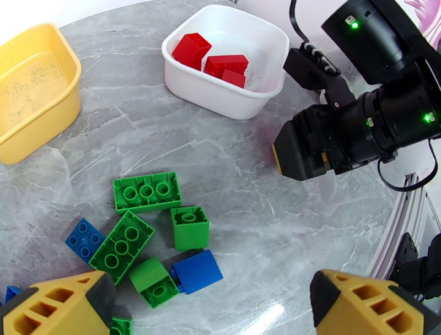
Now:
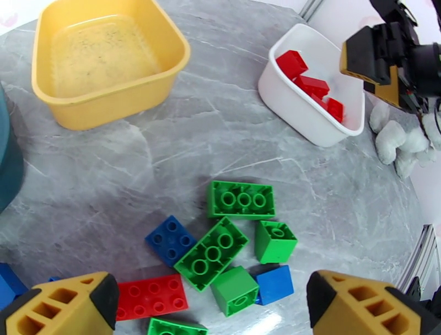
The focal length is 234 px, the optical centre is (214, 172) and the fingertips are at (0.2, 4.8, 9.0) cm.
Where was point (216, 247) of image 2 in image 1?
[123, 240]
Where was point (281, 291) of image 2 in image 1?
[207, 277]
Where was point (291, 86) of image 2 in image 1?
[186, 69]
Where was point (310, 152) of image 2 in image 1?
[230, 128]
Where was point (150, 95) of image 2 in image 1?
[60, 118]
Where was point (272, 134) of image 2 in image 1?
[183, 121]
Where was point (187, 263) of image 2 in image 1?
[100, 258]
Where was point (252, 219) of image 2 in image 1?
[161, 208]
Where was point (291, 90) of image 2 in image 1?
[187, 73]
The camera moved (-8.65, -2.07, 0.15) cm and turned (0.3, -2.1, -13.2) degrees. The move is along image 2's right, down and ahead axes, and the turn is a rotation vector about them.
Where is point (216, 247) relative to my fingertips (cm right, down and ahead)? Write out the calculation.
Same point in image 1: (123, 240)
Lens distortion: too large to triangulate
Depth: about 19.4 cm
Right of the camera: about 0.2 cm
Down from the camera: about 6.4 cm
From the fingertips = (right, down, depth) - fingertips = (0.2, 6.4, 19.4) - (0.2, 4.8, 9.0) = (0.0, 1.6, 10.4) cm
If I closed now, would that point be between the fingertips? no
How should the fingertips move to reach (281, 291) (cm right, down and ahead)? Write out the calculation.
Same point in image 1: (207, 277)
Lens distortion: too large to triangulate
Depth: about 19.5 cm
Right of the camera: about 6.6 cm
Down from the camera: about 11.4 cm
From the fingertips = (right, down, depth) - fingertips = (6.6, 11.4, 19.5) - (0.2, 4.8, 9.0) = (6.4, 6.6, 10.5) cm
If I closed now, would that point be between the fingertips? no
